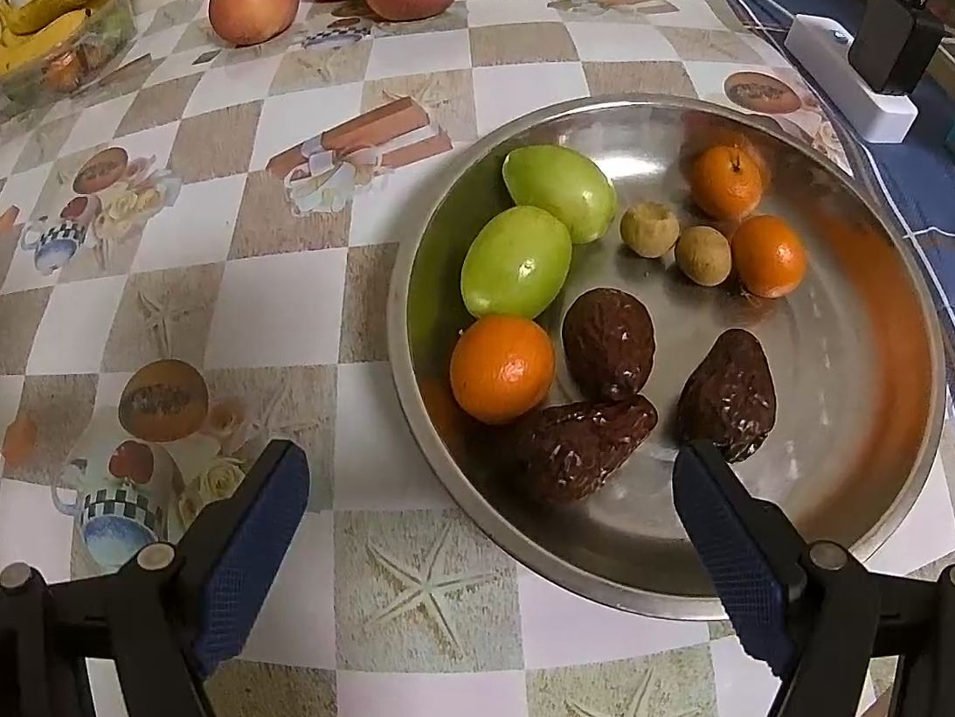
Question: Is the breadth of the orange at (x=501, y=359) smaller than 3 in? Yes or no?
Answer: Yes.

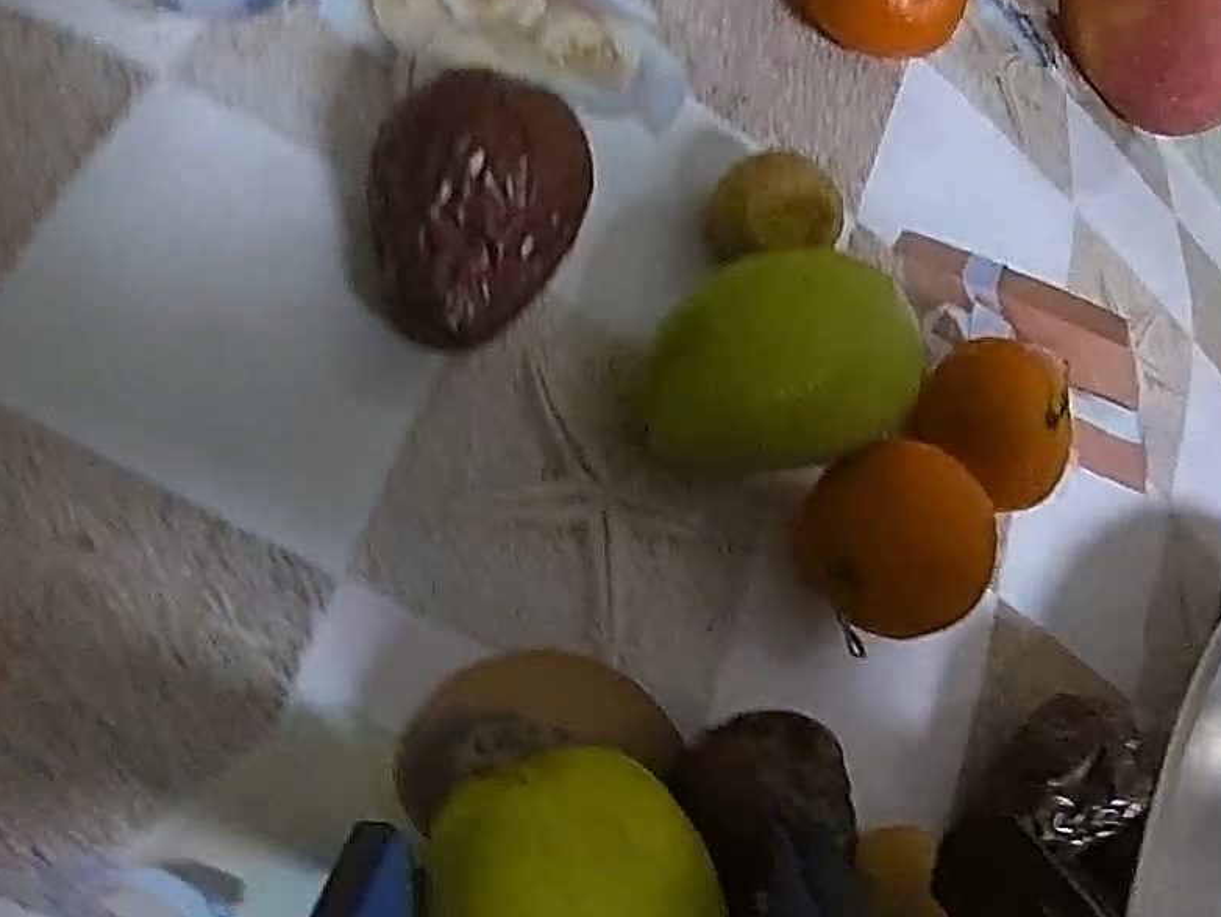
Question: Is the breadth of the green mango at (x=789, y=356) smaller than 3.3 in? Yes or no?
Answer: Yes.

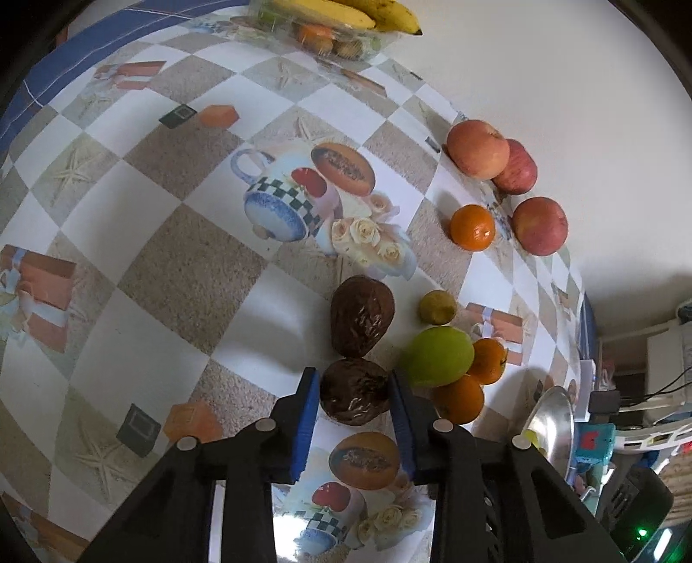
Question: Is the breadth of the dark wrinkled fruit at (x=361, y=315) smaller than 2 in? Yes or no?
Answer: Yes.

